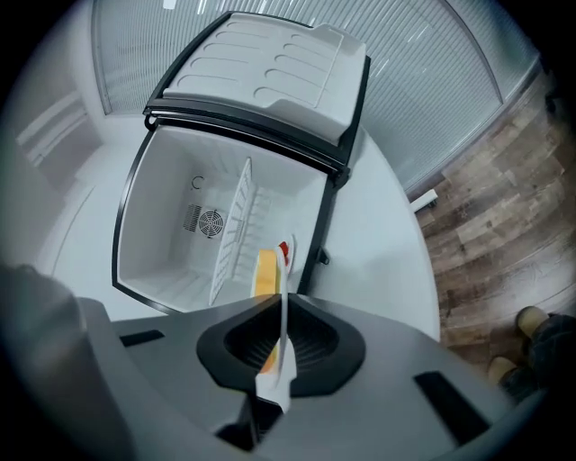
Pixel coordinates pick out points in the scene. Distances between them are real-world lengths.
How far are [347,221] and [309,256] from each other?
10.8cm

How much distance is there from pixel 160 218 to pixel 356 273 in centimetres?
50.5

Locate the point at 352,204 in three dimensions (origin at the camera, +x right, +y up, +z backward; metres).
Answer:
(0.133, 0.048, -0.261)

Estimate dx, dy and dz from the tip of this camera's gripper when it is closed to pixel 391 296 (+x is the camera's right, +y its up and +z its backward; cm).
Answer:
(13.3, -3.0, -2.3)

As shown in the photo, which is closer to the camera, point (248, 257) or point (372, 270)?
point (372, 270)

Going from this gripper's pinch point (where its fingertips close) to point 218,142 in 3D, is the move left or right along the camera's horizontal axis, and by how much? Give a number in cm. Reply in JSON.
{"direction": "left", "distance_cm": 14.2}

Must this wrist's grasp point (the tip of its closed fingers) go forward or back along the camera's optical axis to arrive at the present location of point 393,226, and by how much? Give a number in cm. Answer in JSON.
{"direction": "forward", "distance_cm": 5.2}

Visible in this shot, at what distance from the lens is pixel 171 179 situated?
312 millimetres

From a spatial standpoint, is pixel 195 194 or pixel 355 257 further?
pixel 195 194

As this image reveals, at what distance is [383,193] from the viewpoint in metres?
0.187

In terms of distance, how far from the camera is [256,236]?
463 mm

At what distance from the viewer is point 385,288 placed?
0.142m

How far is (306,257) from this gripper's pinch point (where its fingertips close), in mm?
185

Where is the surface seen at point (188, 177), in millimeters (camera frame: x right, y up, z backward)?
(-338, 172, -388)

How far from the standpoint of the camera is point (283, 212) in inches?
18.99

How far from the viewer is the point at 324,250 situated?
280 mm

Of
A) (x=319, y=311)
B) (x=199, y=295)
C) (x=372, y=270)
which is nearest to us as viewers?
(x=319, y=311)

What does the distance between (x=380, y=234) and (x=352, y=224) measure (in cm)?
7.1

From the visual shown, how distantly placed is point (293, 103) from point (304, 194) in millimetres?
228

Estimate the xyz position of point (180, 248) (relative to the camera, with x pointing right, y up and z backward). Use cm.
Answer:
(-36.9, -7.2, -39.5)

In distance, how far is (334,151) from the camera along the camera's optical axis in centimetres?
23.9

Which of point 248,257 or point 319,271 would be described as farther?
point 248,257

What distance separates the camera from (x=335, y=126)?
19.4 centimetres

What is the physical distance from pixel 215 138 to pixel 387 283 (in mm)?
389

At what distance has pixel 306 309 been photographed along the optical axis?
0.244ft

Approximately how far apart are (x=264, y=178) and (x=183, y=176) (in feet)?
0.880

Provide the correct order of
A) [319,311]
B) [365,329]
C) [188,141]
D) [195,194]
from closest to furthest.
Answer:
[365,329] → [319,311] → [188,141] → [195,194]
